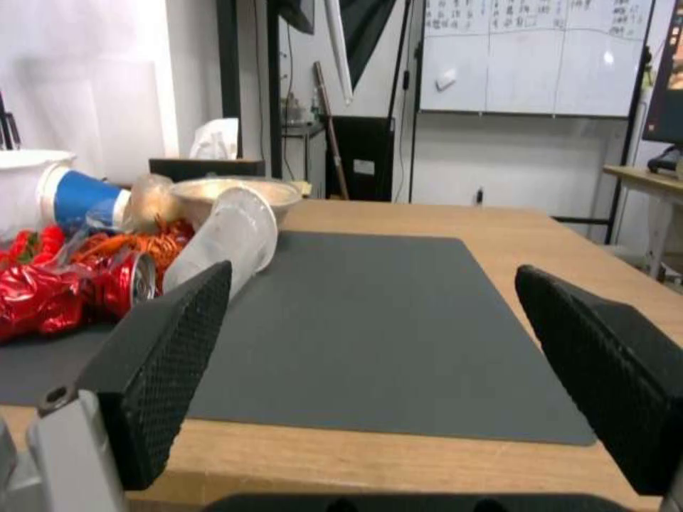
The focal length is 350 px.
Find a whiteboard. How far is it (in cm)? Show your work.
Position in the image: (563, 57)
Opposite edges: (422, 52), (639, 58)
Span in the image = √((639 - 422)² + (58 - 52)²) = 217 px
Real span ≈ 142.7 cm
Depth = focal length · real span / span in the image = 350 · 142.7 / 217 = 230.2 cm
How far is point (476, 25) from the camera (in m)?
2.291
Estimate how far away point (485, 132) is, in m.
2.796
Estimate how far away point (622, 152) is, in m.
2.531
